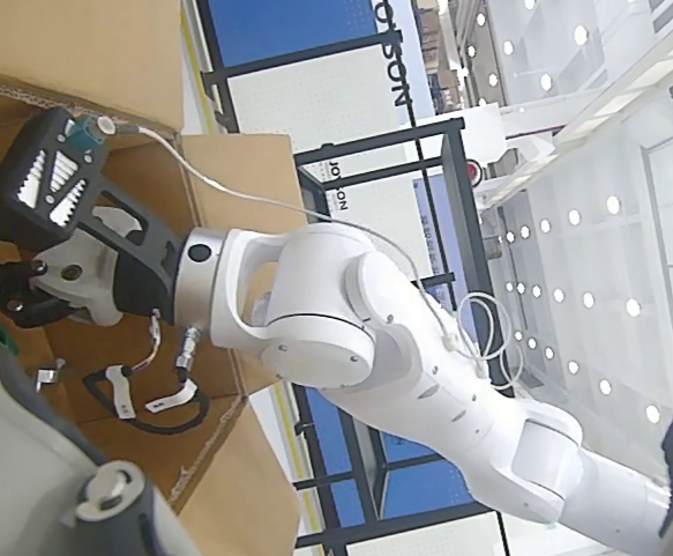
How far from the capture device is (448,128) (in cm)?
110.1

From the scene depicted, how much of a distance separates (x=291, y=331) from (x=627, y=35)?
5445 millimetres

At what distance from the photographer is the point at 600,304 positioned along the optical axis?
598.4 centimetres

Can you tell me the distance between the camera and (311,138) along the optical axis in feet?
10.646

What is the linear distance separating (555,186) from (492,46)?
171.4 centimetres

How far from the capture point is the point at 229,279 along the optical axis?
1.164 feet

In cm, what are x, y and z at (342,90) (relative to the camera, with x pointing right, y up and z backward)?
(3.8, 103.1, -319.5)

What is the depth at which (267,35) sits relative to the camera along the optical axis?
10.599ft

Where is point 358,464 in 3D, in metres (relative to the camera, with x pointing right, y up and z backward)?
(0.042, -0.380, -1.113)

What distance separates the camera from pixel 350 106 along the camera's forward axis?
319.3cm

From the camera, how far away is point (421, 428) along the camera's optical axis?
0.386m

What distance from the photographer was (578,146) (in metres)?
5.990

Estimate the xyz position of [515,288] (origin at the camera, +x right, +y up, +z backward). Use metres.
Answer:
(2.206, -0.116, -6.667)

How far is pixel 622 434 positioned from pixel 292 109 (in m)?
4.914

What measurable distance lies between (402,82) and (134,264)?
3.050 metres

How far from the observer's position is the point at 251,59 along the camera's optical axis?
326.3cm
